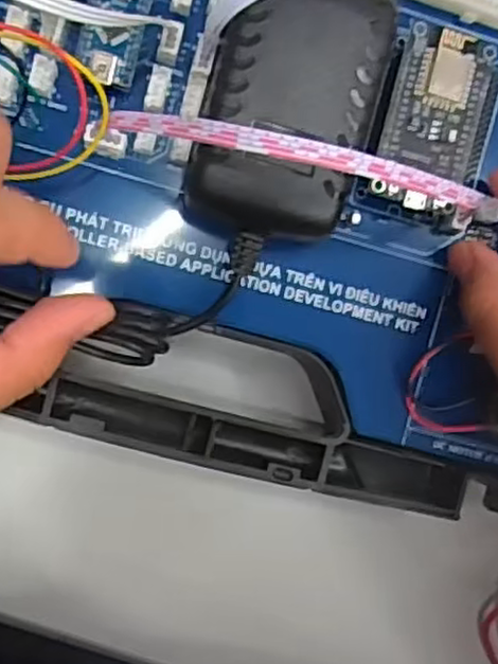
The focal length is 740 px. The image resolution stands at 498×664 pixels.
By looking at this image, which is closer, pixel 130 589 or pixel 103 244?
pixel 103 244

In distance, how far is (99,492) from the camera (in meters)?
0.283

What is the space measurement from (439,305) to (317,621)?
0.461 feet

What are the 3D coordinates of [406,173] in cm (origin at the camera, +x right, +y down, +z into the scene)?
(4.1, -4.1, 19.9)

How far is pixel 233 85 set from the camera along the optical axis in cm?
21.7

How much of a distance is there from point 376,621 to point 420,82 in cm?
21.1

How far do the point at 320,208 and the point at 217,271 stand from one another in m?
0.043

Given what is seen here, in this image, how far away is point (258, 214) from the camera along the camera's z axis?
0.232 metres

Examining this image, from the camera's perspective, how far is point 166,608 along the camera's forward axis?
28.7cm

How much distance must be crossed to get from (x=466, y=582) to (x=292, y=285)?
153mm

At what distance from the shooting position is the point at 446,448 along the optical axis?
10.58 inches

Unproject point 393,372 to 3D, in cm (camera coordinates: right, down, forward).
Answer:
(5.1, 1.5, 26.6)

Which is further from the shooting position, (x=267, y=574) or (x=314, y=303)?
(x=267, y=574)

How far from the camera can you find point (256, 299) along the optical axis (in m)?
0.256

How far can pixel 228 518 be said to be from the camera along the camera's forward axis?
293mm

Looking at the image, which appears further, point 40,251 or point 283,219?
point 283,219

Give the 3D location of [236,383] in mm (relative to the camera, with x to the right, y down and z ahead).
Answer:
(-5, 21, 292)

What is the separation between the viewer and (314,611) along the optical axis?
305 mm

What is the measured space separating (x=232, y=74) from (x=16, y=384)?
0.353 feet

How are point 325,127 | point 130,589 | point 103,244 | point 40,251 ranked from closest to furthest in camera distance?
point 40,251 → point 325,127 → point 103,244 → point 130,589

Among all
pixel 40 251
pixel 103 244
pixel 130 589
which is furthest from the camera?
pixel 130 589

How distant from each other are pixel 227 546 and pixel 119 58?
18.4 centimetres

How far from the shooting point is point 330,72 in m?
0.219
